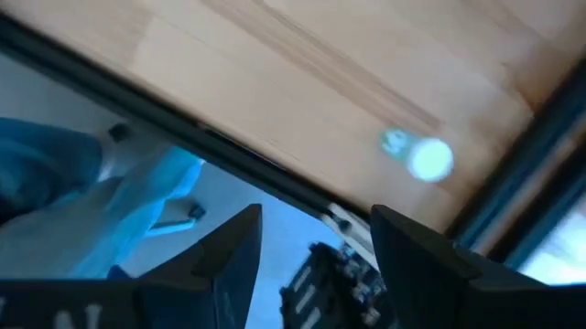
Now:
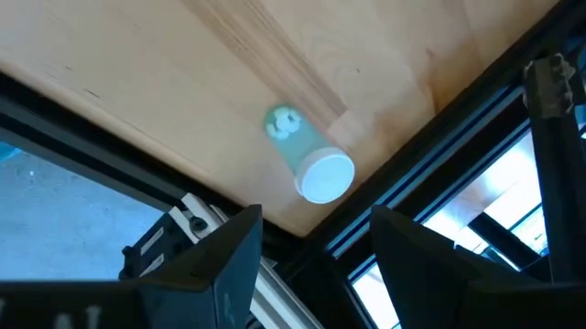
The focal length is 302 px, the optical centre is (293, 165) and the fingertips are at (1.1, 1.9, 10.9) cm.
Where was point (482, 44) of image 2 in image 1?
[559, 44]
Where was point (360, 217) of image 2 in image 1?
[483, 213]
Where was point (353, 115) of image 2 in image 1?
[451, 127]
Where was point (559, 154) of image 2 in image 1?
out of view
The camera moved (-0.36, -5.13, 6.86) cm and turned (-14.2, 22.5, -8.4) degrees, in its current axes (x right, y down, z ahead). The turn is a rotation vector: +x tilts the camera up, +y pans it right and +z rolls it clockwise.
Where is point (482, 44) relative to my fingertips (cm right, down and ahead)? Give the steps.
Match in image 1: (559, 44)
Lens distortion: small
With the camera's turn undone = (559, 44) rotated by (14.2, -22.5, 8.4) degrees = (429, 17)
Shift in x = 429 - 482 = -53 px
Pixels from centre = 429 - 293 = 136 px
Depth = (focal length × move right - pixels from centre × move ahead) / shift = (302 × (-0.36) - 136 × 6.86) / (-53) = (-108.72 - 932.96) / (-53) = -1041.68 / (-53) = 19.7 cm
Right of the camera ≈ 12.5 cm
Down from the camera ≈ -8.0 cm
From the fingertips = (right, down, depth) - fingertips = (12.5, -8.0, 19.7) - (1.1, 1.9, 10.9) = (11.4, -9.9, 8.8) cm
Between the fingers? no
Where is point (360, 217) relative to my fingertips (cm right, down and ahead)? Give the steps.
Match in image 1: (483, 213)
Lens distortion: small
With the camera's turn undone = (483, 213) rotated by (14.2, -22.5, 8.4) degrees = (341, 151)
Shift in y = 151 - 217 = -66 px
Pixels from centre = 151 - 165 = -14 px
Depth = (focal length × move down - pixels from centre × move ahead) / shift = (302 × (-5.13) - (-14) × 6.86) / (-66) = (-1549.26 - (-96.04)) / (-66) = -1453.22 / (-66) = 22.0 cm
Right of the camera = (x - centre x) × depth / focal length = (360 - 293) × 22.0 / 302 = 4.9 cm
Down from the camera = (y - centre y) × depth / focal length = (217 - 165) × 22.0 / 302 = 3.8 cm
From the fingertips = (right, down, depth) - fingertips = (4.9, 3.8, 22.0) - (1.1, 1.9, 10.9) = (3.8, 1.9, 11.1) cm
Between the fingers? no
